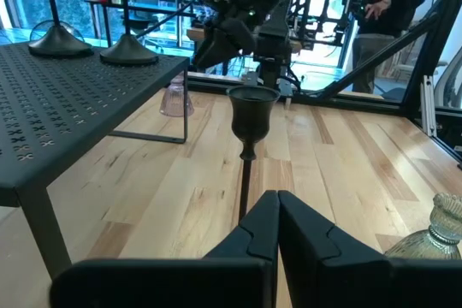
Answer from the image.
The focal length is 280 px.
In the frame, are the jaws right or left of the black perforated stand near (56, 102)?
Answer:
Right
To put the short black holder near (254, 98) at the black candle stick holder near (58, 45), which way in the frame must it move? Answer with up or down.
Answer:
Up
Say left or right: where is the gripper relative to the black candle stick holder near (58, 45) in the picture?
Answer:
Right
